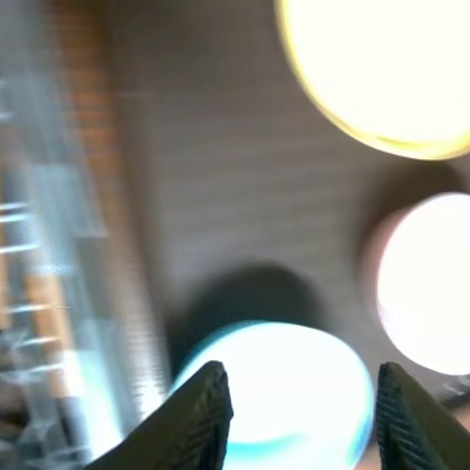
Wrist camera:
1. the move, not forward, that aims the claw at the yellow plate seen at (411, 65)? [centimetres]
right 8 centimeters; up 5 centimeters
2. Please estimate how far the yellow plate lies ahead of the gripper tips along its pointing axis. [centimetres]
26 centimeters
